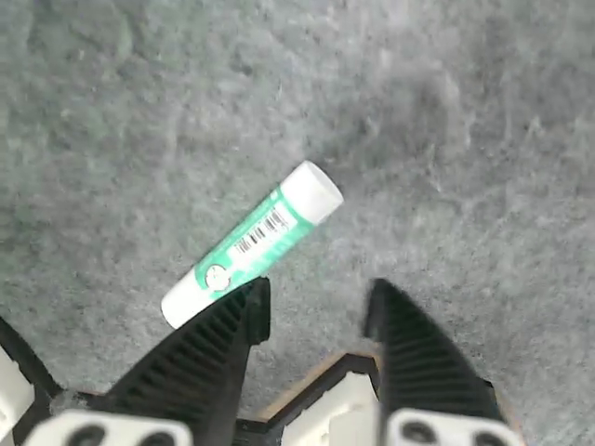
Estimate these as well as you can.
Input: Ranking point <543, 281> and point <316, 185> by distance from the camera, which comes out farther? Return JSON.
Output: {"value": "point <543, 281>"}
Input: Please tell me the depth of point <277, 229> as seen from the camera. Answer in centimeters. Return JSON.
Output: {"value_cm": 14.5}
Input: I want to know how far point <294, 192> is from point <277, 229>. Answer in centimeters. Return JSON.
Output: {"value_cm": 1.5}
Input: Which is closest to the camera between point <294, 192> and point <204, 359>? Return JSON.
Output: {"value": "point <204, 359>"}
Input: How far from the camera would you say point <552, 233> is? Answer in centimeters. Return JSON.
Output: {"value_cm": 16.2}
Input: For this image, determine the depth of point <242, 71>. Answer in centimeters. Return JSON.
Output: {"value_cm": 14.3}
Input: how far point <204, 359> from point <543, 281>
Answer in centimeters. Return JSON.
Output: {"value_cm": 14.0}
